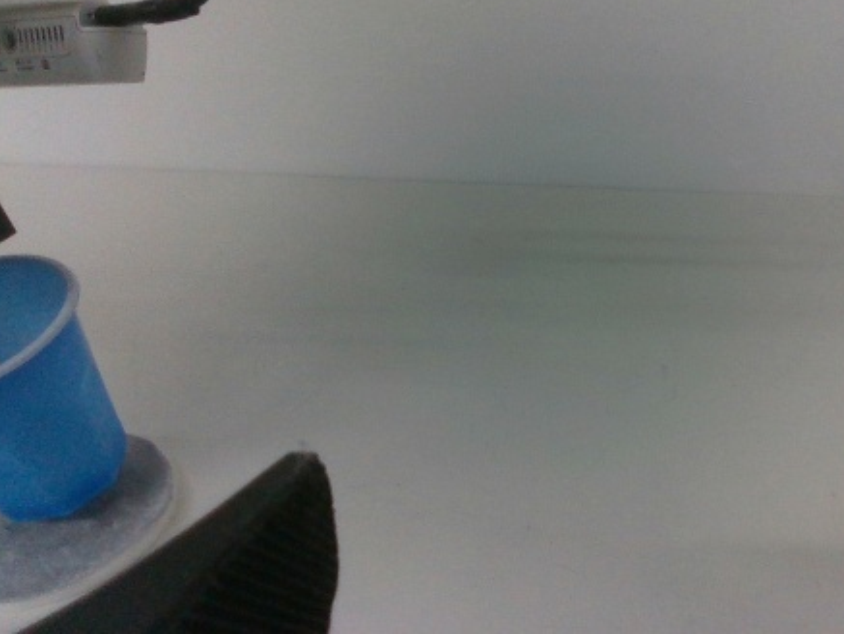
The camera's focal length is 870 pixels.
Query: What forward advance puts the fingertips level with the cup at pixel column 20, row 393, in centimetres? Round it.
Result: Close to 17 cm.
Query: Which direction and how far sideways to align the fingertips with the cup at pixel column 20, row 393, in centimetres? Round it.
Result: 19 cm to the left.
